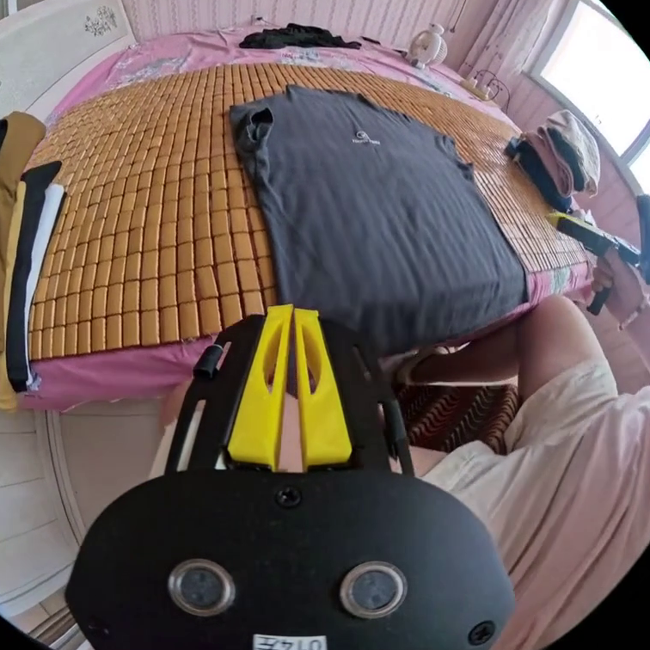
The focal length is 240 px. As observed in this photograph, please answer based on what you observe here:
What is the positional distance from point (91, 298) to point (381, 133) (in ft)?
2.22

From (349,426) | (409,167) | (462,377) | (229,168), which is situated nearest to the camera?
(349,426)

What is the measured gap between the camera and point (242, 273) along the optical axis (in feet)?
0.95

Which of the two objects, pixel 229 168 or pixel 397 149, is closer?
pixel 229 168

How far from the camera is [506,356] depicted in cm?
55.8

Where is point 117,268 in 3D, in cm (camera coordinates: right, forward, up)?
(-29.0, 25.2, 7.5)

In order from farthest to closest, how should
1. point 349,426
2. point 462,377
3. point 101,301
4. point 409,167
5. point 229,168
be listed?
point 462,377, point 409,167, point 229,168, point 101,301, point 349,426

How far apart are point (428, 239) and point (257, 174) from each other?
0.30 metres

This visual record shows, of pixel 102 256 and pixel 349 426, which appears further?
pixel 102 256

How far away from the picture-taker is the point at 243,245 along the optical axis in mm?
301

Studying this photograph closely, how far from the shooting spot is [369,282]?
32.6 cm

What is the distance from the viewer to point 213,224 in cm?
29.8

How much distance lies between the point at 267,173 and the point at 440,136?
1.929ft

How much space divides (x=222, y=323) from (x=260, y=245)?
11.9cm

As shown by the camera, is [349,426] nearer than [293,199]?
Yes

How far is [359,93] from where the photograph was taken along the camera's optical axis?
0.54m

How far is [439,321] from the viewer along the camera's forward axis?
1.208ft

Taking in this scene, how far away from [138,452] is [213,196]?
2.962ft

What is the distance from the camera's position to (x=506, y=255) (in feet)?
1.42

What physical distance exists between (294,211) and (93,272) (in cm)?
32.0

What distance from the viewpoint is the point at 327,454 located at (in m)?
0.06

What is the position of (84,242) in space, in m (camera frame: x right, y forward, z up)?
(-0.381, 0.245, 0.127)

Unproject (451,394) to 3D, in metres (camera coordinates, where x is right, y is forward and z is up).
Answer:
(0.293, 0.508, -0.160)
